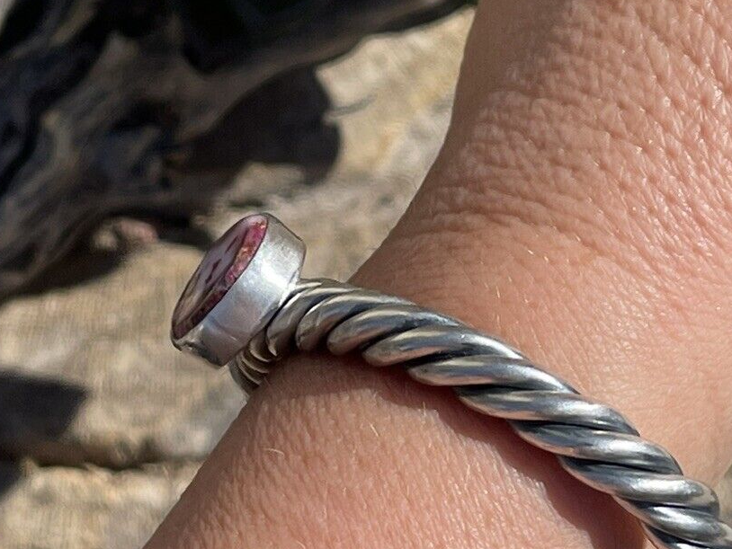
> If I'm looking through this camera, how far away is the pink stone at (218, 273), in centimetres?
approximately 19.3 cm
